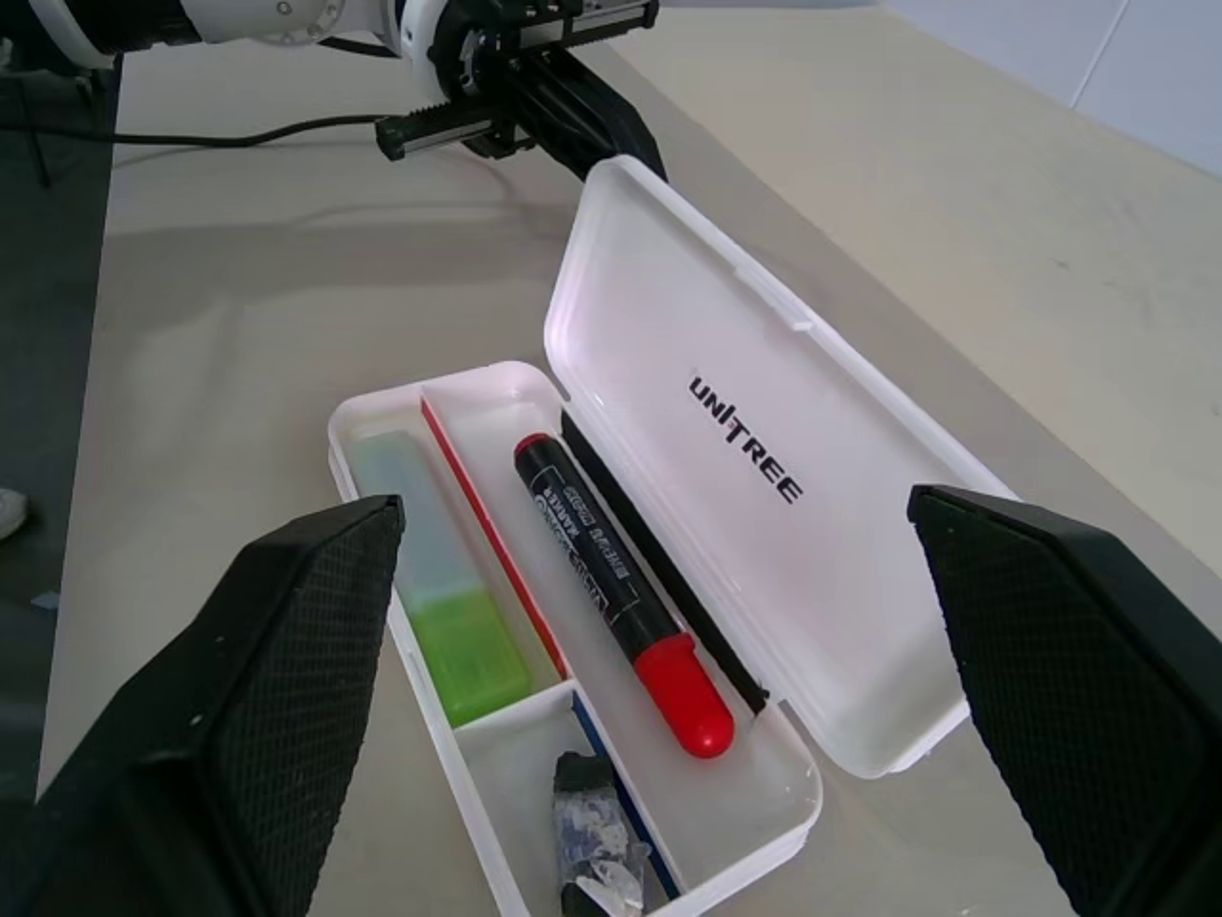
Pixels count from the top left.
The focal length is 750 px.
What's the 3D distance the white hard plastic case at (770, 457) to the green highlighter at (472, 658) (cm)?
10.2 centimetres.
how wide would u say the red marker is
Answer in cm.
1.6 centimetres.
